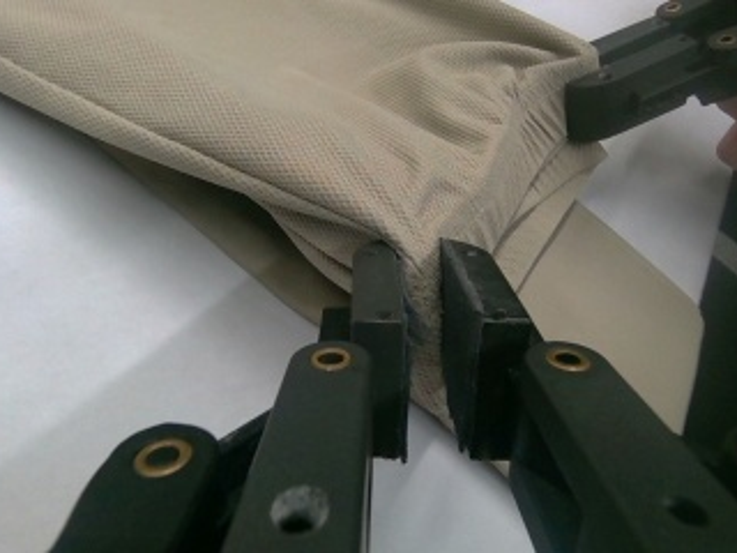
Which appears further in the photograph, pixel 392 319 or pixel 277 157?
pixel 277 157

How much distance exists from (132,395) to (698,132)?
31.3cm

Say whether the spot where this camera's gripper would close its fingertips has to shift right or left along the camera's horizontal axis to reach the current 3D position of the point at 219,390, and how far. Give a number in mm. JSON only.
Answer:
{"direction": "left", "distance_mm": 45}

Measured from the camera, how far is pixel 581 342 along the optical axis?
164mm

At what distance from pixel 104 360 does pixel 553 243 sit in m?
0.15

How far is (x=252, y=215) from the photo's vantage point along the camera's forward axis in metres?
0.14

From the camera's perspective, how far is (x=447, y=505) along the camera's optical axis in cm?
12.2

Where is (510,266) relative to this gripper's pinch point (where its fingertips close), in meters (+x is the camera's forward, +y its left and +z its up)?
(0.044, -0.035, 0.005)

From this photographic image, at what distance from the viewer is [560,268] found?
179mm

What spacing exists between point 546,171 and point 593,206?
51mm

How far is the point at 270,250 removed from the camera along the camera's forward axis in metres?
0.14

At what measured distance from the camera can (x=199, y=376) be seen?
0.12 m

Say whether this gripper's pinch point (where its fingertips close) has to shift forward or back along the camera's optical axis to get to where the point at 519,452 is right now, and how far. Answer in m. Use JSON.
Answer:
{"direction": "back", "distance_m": 0.035}

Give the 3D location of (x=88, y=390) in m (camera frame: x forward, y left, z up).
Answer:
(0.110, 0.062, -0.025)

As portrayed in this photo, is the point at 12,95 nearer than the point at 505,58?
Yes

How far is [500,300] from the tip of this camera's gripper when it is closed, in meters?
0.03

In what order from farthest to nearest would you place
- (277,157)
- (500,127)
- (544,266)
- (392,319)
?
1. (544,266)
2. (500,127)
3. (277,157)
4. (392,319)

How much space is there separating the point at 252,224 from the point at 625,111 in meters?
0.13

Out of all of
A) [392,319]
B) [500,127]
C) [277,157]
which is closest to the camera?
[392,319]

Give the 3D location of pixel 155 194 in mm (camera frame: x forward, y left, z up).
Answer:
(143, 61, 23)

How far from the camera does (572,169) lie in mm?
181

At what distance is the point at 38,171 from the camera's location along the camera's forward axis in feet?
0.45

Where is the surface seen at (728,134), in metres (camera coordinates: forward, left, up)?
(0.228, -0.165, 0.065)

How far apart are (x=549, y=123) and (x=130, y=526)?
16.5 cm

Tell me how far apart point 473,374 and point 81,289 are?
9.8 cm

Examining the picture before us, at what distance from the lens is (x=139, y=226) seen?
5.36 inches

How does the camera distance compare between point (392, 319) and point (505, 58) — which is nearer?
point (392, 319)
